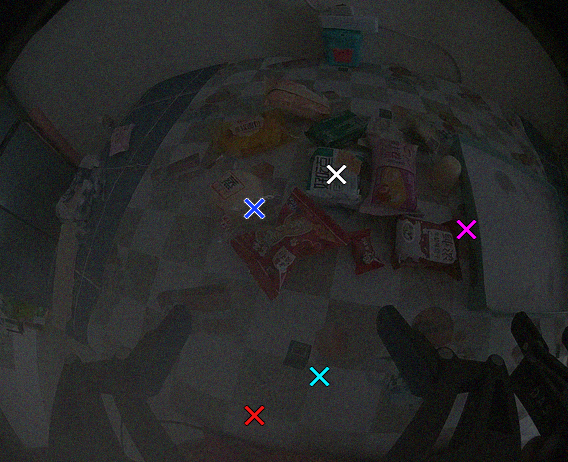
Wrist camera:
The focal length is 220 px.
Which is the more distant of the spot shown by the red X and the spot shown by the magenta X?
Between the spot shown by the red X and the spot shown by the magenta X, the object deeper in the scene is the spot shown by the magenta X.
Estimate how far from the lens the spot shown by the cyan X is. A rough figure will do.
Measured from the camera, the spot shown by the cyan X is 17 centimeters away.
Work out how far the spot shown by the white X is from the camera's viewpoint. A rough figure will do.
The camera is separated from the spot shown by the white X by 21 centimeters.
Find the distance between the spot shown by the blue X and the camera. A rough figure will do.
The distance from the camera to the spot shown by the blue X is 21 centimeters.
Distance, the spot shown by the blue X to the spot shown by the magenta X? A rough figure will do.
distance from the spot shown by the blue X to the spot shown by the magenta X is roughly 25 centimeters
